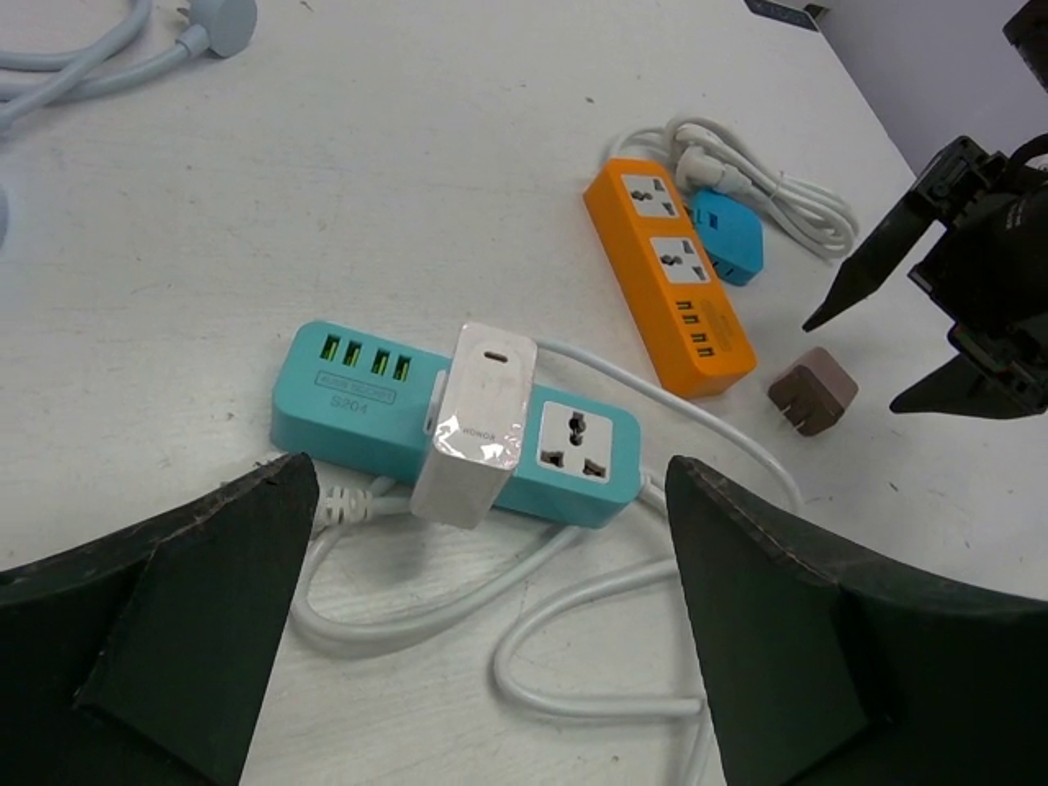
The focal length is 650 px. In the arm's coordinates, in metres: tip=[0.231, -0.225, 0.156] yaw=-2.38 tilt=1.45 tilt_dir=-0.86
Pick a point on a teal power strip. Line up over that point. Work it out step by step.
Teal power strip: at (351, 393)
Where the gripper would land: (353, 607)
Gap right in the image ≈ -0.019 m
Gap up in the image ≈ 0.075 m
Image right, in the arm's axes = (cos(yaw), sin(yaw)) = (cos(-2.38), sin(-2.38)) = (-0.724, -0.690)
Image up, in the arm's axes = (-sin(yaw), cos(yaw)) = (0.690, -0.724)
Move = gap right * image right + gap up * image up = -0.019 * (-0.724, -0.690) + 0.075 * (0.690, -0.724) = (0.066, -0.041) m
New position = tip + move = (0.231, -0.225) + (0.066, -0.041) = (0.297, -0.266) m
Length of the move = sqrt(0.066^2 + (-0.041)^2) = 0.078 m
Already lined up (within 0.02 m)? 0.078 >= 0.02, so no
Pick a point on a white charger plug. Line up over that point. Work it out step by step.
White charger plug: at (482, 416)
Where the gripper would land: (353, 607)
Gap right in the image ≈ 0.015 m
Gap up in the image ≈ 0.041 m
Image right, in the arm's axes = (cos(yaw), sin(yaw)) = (cos(-2.38), sin(-2.38)) = (-0.724, -0.690)
Image up, in the arm's axes = (-sin(yaw), cos(yaw)) = (0.690, -0.724)
Move = gap right * image right + gap up * image up = 0.015 * (-0.724, -0.690) + 0.041 * (0.690, -0.724) = (0.017, -0.040) m
New position = tip + move = (0.231, -0.225) + (0.017, -0.040) = (0.248, -0.265) m
Length of the move = sqrt(0.017^2 + (-0.040)^2) = 0.043 m
Already lined up (within 0.02 m)? 0.043 >= 0.02, so no
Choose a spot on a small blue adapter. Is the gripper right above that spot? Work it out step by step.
Small blue adapter: at (729, 230)
Where the gripper would land: (353, 607)
Gap right in the image ≈ 0.218 m
Gap up in the image ≈ 0.275 m
Image right, in the arm's axes = (cos(yaw), sin(yaw)) = (cos(-2.38), sin(-2.38)) = (-0.724, -0.690)
Image up, in the arm's axes = (-sin(yaw), cos(yaw)) = (0.690, -0.724)
Move = gap right * image right + gap up * image up = 0.218 * (-0.724, -0.690) + 0.275 * (0.690, -0.724) = (0.032, -0.350) m
New position = tip + move = (0.231, -0.225) + (0.032, -0.350) = (0.263, -0.575) m
Length of the move = sqrt(0.032^2 + (-0.350)^2) = 0.351 m
Lined up (within 0.02 m)? 0.351 >= 0.02, so no
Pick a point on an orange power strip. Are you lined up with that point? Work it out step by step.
Orange power strip: at (700, 352)
Where the gripper would land: (353, 607)
Gap right in the image ≈ 0.168 m
Gap up in the image ≈ 0.151 m
Image right, in the arm's axes = (cos(yaw), sin(yaw)) = (cos(-2.38), sin(-2.38)) = (-0.724, -0.690)
Image up, in the arm's axes = (-sin(yaw), cos(yaw)) = (0.690, -0.724)
Move = gap right * image right + gap up * image up = 0.168 * (-0.724, -0.690) + 0.151 * (0.690, -0.724) = (-0.017, -0.225) m
New position = tip + move = (0.231, -0.225) + (-0.017, -0.225) = (0.214, -0.450) m
Length of the move = sqrt((-0.017)^2 + (-0.225)^2) = 0.226 m
Lined up (within 0.02 m)? 0.226 >= 0.02, so no
